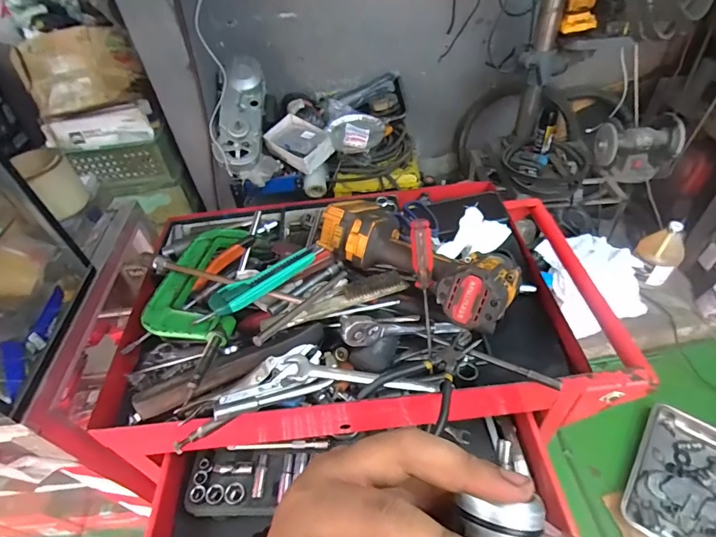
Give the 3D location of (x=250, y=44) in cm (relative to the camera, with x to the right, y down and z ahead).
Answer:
(-41.0, -85.4, 157.6)

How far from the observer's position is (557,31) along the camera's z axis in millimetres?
1293

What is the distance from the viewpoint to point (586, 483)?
51.08 inches

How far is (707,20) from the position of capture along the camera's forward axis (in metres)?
1.323

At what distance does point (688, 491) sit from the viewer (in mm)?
1236

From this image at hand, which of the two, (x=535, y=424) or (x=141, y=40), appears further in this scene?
(x=141, y=40)

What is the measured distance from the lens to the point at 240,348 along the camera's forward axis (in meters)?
0.526

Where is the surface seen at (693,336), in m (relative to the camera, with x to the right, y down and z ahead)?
(1.236, 0.250, 1.524)

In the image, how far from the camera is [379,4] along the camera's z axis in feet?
5.084

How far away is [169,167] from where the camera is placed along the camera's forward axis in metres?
1.461

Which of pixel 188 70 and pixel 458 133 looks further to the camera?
pixel 458 133

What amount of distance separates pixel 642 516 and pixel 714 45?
1.479 m

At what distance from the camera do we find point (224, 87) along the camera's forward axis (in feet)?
4.699

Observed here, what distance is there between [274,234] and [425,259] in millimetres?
343

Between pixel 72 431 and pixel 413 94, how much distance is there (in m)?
1.723

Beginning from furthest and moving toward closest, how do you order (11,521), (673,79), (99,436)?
(673,79), (11,521), (99,436)

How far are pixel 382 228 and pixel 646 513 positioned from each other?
4.168 ft

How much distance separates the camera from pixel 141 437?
0.529 m

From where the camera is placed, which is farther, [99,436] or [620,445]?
[620,445]

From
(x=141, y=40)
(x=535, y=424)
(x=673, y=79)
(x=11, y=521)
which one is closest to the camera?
(x=535, y=424)

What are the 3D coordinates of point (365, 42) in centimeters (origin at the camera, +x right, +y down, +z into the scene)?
(3.0, -90.8, 166.2)

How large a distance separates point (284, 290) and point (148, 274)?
0.854ft

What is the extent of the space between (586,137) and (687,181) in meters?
0.422
